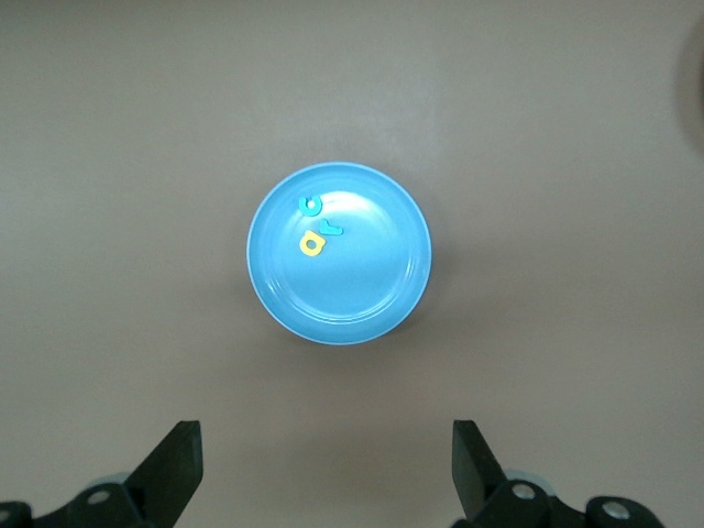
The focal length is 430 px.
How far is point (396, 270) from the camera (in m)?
0.475
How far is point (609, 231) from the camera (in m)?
0.473
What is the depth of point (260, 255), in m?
0.463
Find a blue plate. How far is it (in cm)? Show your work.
Pixel: (338, 242)
Edges: (248, 253), (430, 253)
Apparent size = 430 − 248 = 182 px
Actual size ≈ 19.6 cm
Distance from the camera = focal length × actual size / apparent size = 430 × 19.6 / 182 = 46.3 cm
